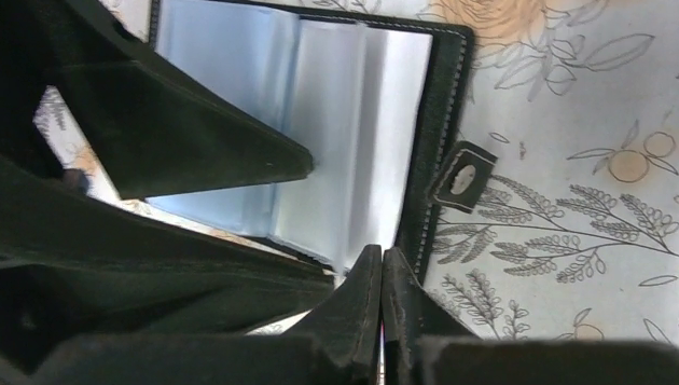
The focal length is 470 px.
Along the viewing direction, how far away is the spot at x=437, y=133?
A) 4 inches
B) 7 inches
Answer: B) 7 inches
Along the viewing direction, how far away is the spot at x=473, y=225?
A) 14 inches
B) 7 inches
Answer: B) 7 inches
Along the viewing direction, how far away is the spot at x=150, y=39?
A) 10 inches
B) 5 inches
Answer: A) 10 inches
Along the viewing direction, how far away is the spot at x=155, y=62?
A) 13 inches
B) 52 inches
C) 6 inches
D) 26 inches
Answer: C) 6 inches
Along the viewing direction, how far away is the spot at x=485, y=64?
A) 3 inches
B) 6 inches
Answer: B) 6 inches
